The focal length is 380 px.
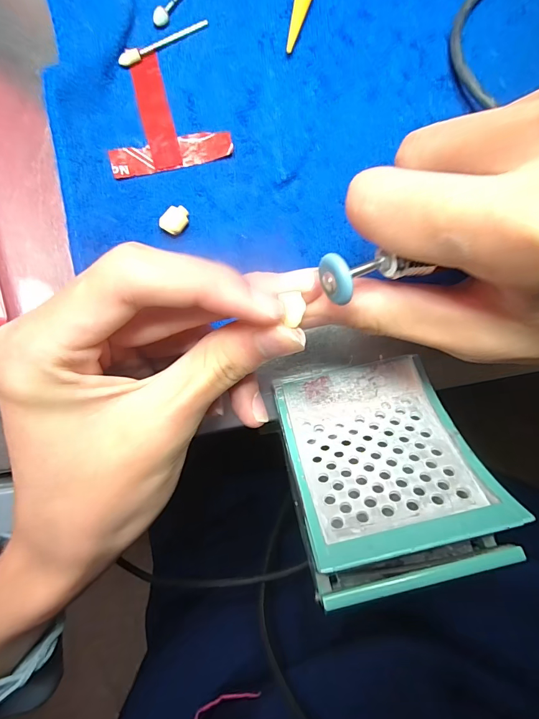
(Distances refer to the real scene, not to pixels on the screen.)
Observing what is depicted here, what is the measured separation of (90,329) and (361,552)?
0.113 meters

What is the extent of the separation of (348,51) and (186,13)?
81mm

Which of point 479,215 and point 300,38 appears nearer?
point 479,215

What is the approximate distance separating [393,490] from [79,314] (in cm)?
12.9

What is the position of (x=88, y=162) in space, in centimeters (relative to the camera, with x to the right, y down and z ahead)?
(-8.7, -9.5, 18.5)

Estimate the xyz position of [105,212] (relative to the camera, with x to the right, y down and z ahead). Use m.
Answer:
(-0.080, -0.072, 0.186)

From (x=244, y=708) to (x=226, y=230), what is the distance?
0.270 meters

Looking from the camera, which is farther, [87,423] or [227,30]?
[227,30]

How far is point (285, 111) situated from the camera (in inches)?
7.39

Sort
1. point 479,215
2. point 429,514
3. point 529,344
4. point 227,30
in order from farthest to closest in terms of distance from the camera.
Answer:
1. point 227,30
2. point 429,514
3. point 529,344
4. point 479,215

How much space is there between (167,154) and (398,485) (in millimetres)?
183

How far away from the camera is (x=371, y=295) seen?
121mm

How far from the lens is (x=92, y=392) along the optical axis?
4.83 inches

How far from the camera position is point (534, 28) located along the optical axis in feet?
0.640

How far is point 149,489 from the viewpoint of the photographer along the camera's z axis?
132 millimetres

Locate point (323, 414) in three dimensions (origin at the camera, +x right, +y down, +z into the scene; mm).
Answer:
(26, 26, 185)

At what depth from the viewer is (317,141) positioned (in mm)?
189

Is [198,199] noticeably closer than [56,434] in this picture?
No

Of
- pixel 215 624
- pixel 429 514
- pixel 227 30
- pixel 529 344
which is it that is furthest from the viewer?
pixel 215 624

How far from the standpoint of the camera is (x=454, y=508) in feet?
0.465

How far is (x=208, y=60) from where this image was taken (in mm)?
187

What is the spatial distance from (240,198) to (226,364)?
101mm

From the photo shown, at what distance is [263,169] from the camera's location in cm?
18.8
